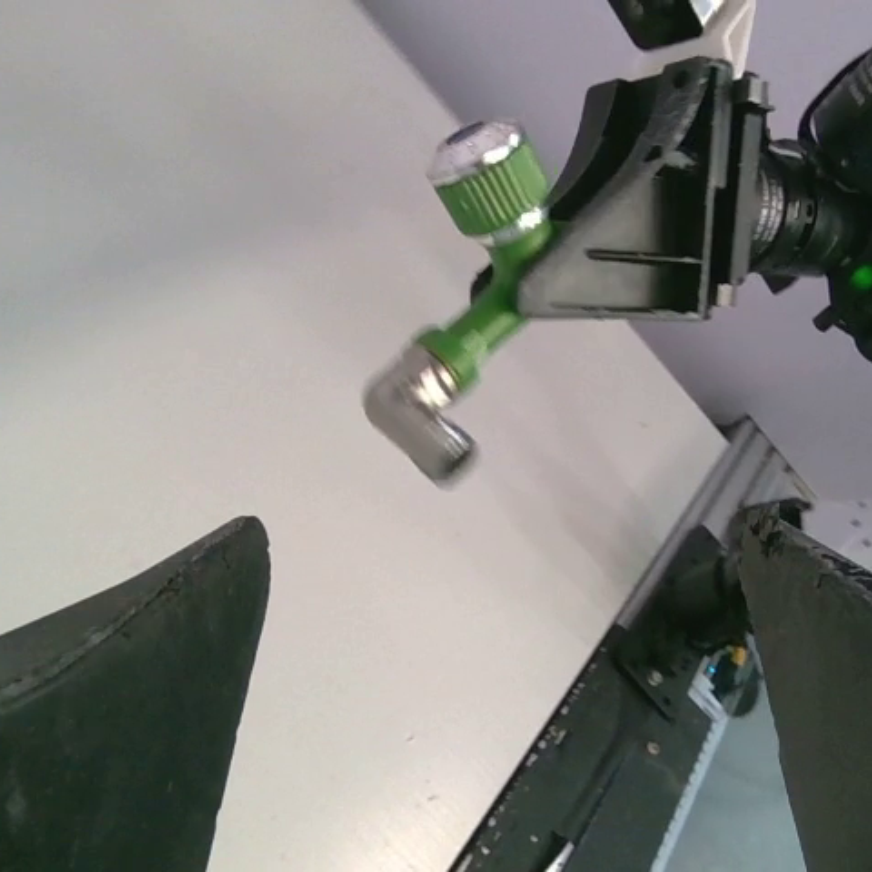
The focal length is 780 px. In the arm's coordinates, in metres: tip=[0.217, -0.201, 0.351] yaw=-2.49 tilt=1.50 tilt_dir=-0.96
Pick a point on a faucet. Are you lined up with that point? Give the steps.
Faucet: pixel (482, 318)
Where the gripper would land if lowered vertically: (120, 805)
Offset right in the image ~ 0.035 m
Offset up in the image ~ 0.129 m
Image right, in the arm's axes = (cos(yaw), sin(yaw)) = (cos(-2.49), sin(-2.49)) = (-0.795, -0.606)
Image up, in the arm's axes = (-sin(yaw), cos(yaw)) = (0.606, -0.795)
Move = offset right * image right + offset up * image up = 0.035 * (-0.795, -0.606) + 0.129 * (0.606, -0.795) = (0.050, -0.124) m
Target = tip + move = (0.217, -0.201) + (0.050, -0.124) = (0.267, -0.325) m
Distance to move = sqrt(0.050**2 + (-0.124)**2) = 0.134 m
Lined up (within 0.02 m)? 0.134 >= 0.02, so no
